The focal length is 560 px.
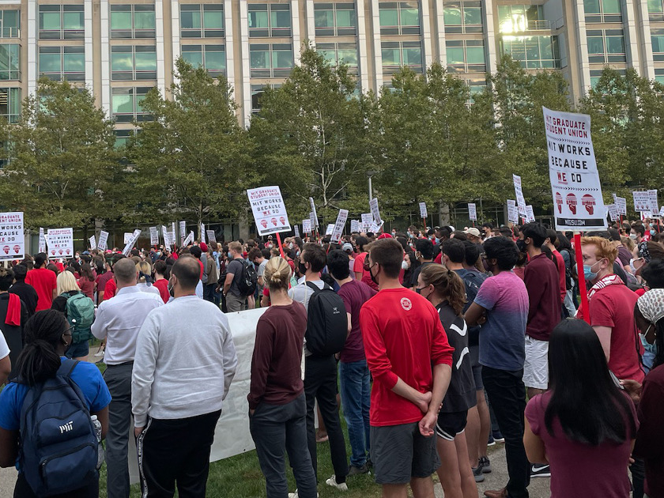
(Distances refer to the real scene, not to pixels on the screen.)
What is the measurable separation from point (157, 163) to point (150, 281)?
27171 mm

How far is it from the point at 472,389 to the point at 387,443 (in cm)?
107

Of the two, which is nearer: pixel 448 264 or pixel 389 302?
pixel 389 302

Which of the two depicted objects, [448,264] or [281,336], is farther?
[448,264]

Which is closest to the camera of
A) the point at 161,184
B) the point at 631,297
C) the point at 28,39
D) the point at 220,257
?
the point at 631,297

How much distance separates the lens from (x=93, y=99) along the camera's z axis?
39102mm

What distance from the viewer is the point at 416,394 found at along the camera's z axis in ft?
12.3

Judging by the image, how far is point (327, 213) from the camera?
37.4 metres

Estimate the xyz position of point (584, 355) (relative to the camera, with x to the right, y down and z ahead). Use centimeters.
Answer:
(117, 49, 262)

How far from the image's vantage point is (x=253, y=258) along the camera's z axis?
557 inches

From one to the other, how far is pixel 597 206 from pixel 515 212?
1916cm

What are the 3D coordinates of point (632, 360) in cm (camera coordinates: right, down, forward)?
(237, 88, 449)

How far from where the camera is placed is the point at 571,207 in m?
4.81

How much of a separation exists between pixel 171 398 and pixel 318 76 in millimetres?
36706

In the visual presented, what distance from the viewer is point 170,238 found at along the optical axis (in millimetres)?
27133

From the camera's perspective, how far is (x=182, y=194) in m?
38.3

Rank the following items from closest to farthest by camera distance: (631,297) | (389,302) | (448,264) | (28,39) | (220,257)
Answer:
(389,302) → (631,297) → (448,264) → (220,257) → (28,39)

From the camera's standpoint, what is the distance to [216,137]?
36.4m

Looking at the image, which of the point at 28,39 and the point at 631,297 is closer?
the point at 631,297

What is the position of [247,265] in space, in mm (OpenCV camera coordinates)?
(-2096, 403, 13818)

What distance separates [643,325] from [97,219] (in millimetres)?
41776

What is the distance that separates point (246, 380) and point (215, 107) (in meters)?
34.4

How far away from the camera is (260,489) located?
5559 mm
